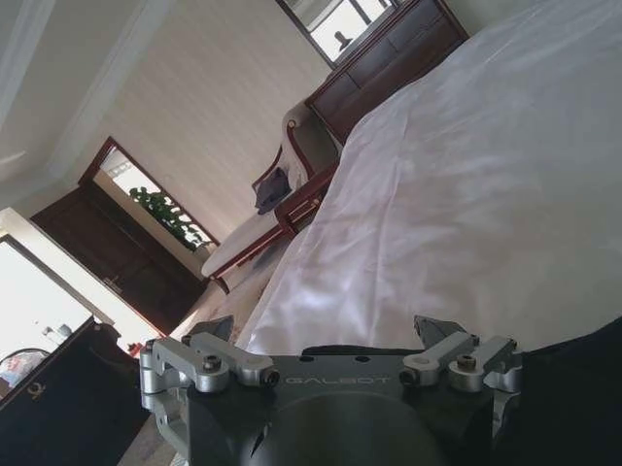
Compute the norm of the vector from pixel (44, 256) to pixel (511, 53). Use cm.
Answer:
roughly 484.6cm
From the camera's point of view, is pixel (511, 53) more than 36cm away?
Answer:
yes
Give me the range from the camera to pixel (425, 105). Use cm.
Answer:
That's 91.7cm.
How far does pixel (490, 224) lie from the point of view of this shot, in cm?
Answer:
Depth: 37.4cm.
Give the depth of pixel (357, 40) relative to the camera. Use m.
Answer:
3.037m.
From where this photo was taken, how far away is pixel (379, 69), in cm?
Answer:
About 272.3cm.
